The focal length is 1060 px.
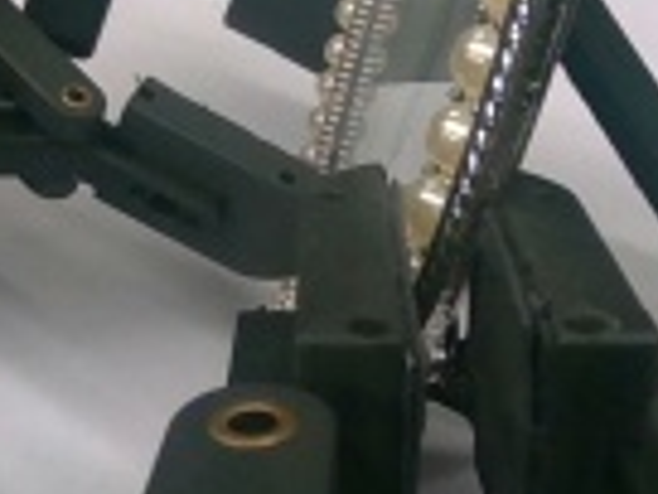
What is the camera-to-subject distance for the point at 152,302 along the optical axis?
0.832 feet

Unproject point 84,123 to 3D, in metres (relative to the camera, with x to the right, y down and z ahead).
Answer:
(-0.042, -0.021, 0.182)

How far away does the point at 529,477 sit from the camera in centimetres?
7.9

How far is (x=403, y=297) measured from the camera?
0.082m

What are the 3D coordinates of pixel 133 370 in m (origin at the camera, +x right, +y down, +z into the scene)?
(-0.044, 0.027, 0.239)

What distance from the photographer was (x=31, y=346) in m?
0.247

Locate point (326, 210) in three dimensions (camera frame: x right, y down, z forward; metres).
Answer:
(0.000, -0.003, 0.097)

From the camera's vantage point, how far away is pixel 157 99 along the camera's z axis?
0.189m

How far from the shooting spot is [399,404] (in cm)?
7.6

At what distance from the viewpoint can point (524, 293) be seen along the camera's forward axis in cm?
8.4

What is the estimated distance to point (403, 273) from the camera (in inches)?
3.35

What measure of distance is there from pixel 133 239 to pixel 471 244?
0.185 meters

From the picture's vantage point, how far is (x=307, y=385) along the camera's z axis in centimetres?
7.6
